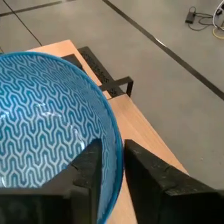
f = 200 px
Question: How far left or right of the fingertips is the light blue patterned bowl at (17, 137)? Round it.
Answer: left: 7 cm

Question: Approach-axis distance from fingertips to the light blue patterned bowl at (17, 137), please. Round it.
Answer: about 3 cm

